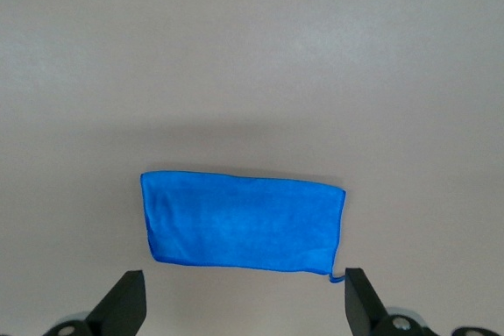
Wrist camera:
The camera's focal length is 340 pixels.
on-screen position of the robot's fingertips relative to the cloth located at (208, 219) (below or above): below
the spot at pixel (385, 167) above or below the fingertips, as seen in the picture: above
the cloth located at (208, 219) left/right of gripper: left
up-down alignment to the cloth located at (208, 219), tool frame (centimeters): down: 8.5
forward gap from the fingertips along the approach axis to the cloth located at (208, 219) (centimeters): 34.6
